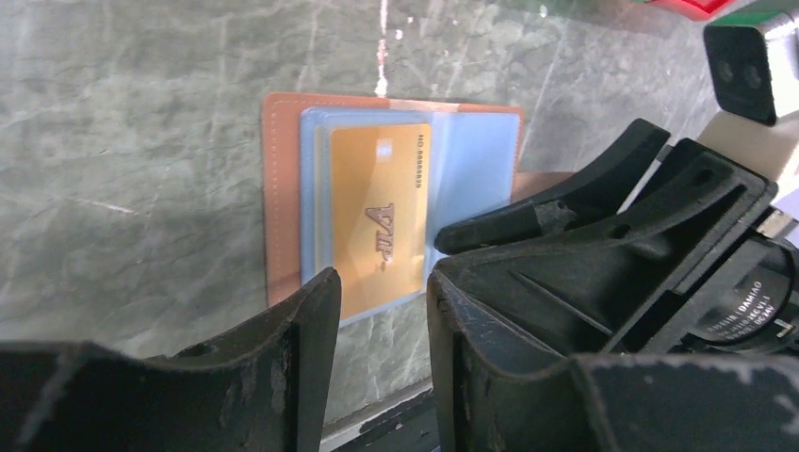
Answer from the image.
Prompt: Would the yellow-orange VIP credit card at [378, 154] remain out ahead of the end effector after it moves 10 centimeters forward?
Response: no

